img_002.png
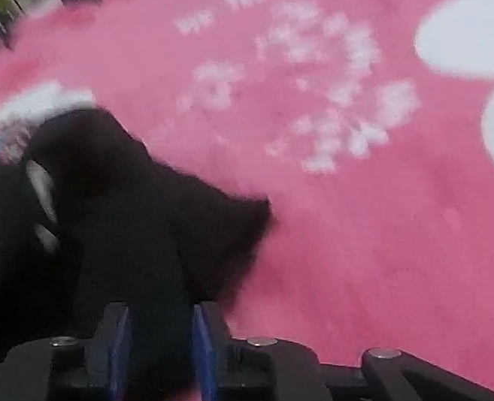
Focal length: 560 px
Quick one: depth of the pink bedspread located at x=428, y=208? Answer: Roughly 23.1 centimeters.
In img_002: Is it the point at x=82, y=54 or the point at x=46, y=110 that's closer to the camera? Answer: The point at x=46, y=110.
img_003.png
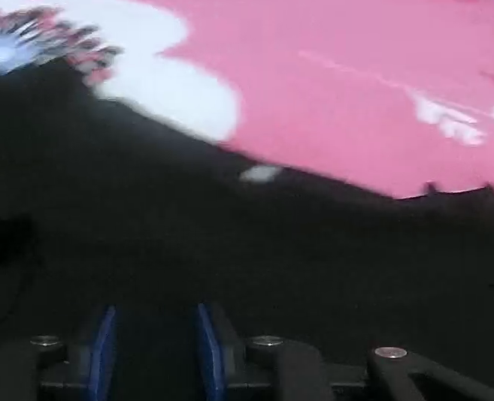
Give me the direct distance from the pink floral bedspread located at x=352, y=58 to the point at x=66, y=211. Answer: Roughly 21.4 centimeters.
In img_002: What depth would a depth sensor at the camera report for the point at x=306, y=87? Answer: Roughly 34.2 centimeters.
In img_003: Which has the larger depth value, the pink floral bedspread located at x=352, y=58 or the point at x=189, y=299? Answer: The pink floral bedspread located at x=352, y=58.
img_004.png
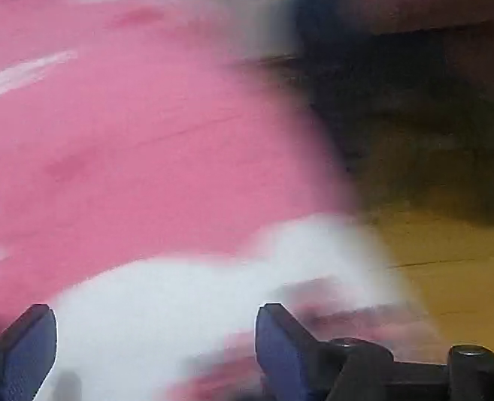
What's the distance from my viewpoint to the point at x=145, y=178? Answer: Roughly 25.4 centimeters.
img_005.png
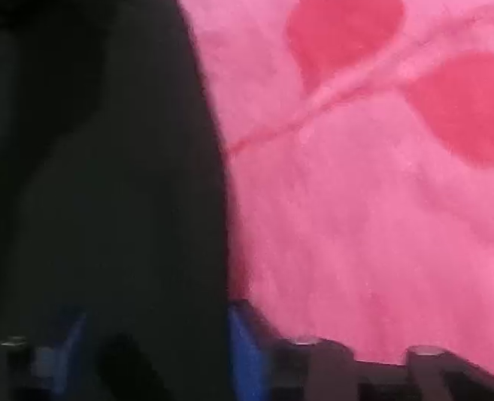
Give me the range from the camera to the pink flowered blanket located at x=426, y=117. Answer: Roughly 16.0 centimeters.
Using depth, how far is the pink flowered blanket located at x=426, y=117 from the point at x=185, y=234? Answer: Roughly 8.2 centimeters.
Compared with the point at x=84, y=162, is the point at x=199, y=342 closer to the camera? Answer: Yes.
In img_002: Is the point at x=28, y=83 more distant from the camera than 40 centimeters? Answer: Yes.
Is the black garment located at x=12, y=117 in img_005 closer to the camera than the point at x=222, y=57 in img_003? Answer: Yes.
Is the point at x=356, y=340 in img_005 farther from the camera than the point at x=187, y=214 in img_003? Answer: No.
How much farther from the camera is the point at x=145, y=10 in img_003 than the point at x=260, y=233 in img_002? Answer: 8.5 centimeters.
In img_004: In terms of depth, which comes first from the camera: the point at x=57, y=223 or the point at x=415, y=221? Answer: The point at x=57, y=223.
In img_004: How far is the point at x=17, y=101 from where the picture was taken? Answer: Roughly 31.9 centimeters.
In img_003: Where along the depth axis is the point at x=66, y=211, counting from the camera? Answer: Roughly 18.9 centimeters.
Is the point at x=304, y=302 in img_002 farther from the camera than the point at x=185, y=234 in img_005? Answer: Yes.
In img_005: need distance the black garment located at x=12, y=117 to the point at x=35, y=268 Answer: Roughly 8.2 centimeters.
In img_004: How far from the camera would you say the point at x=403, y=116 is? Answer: Roughly 142.9 centimeters.
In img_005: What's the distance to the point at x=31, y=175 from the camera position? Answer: Roughly 21.7 centimeters.
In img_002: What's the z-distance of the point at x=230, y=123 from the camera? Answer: Roughly 34.8 centimeters.
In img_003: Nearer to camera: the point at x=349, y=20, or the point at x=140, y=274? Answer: The point at x=140, y=274.
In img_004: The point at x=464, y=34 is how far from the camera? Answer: Roughly 83.3 centimeters.
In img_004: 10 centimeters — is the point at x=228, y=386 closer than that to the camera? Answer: No.
